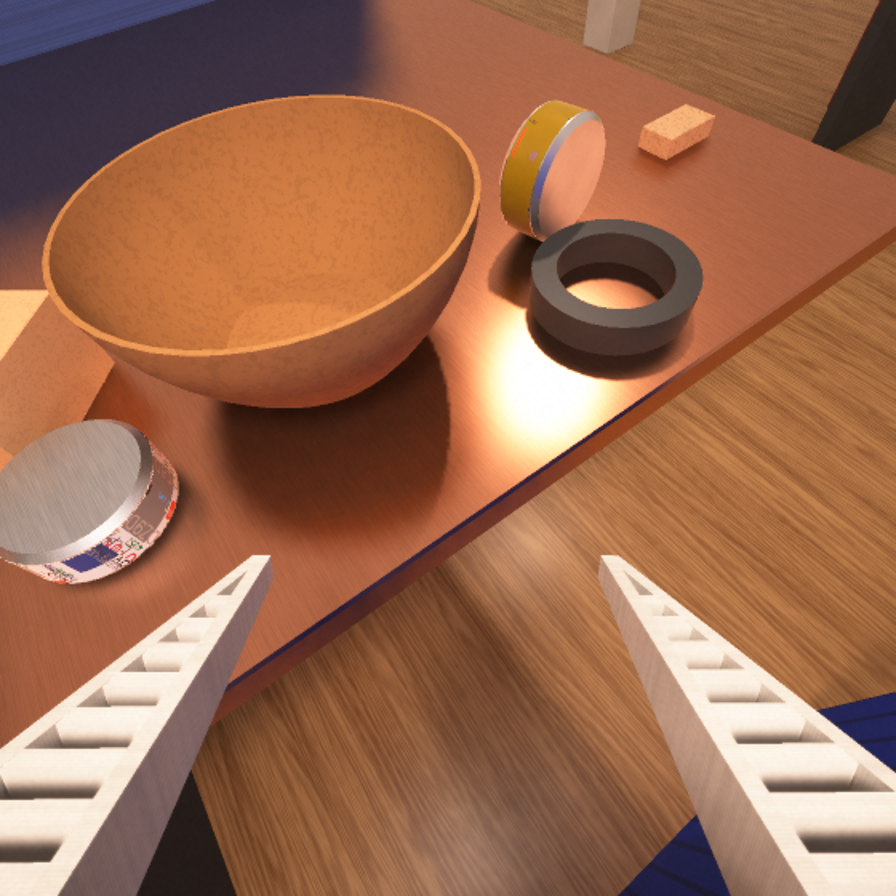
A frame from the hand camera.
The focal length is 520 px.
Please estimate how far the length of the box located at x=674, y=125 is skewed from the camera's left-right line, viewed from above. 37 deg.
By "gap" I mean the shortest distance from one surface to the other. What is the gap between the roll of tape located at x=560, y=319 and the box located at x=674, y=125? 129 millimeters.
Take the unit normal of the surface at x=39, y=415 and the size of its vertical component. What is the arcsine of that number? 0 deg.
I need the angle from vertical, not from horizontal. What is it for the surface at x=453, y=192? 18 deg.
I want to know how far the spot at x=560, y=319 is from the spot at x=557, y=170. 102 millimeters.
